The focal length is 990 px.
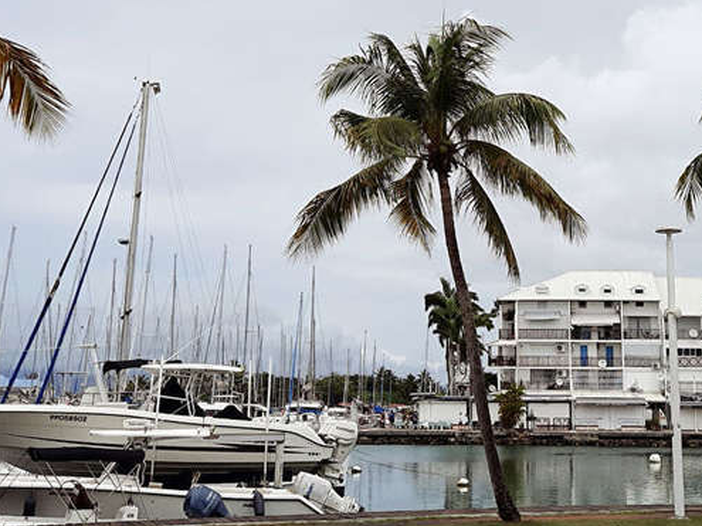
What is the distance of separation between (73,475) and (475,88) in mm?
17354

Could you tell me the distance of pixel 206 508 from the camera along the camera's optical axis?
2408 cm

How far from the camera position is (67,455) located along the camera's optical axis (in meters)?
29.3

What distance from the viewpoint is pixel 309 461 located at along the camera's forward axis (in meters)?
34.5

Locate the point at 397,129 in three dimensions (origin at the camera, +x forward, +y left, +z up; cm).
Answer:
(1782, -86, 242)

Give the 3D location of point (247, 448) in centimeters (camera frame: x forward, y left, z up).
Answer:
(3135, 298, -548)

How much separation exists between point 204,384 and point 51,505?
11.1 m

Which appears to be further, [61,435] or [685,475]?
[685,475]

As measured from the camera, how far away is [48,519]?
24209 millimetres

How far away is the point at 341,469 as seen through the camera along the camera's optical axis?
42.2 metres

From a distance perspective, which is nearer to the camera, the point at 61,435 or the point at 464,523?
the point at 464,523

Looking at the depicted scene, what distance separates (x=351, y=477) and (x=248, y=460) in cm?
2323

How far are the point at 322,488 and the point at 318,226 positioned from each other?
10864 millimetres

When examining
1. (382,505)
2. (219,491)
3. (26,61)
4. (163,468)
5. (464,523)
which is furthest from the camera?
(382,505)

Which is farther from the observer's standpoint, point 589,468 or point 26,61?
point 589,468

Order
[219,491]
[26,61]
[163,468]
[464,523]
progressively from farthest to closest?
1. [163,468]
2. [219,491]
3. [464,523]
4. [26,61]

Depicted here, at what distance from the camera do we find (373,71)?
19637 millimetres

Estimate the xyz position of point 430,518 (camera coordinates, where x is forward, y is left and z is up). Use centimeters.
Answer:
(2109, -171, -519)

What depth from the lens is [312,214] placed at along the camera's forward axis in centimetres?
2006

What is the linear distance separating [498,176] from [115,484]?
12815 millimetres

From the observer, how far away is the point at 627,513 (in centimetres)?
2127

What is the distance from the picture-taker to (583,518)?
1972cm

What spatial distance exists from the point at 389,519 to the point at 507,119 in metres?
8.42
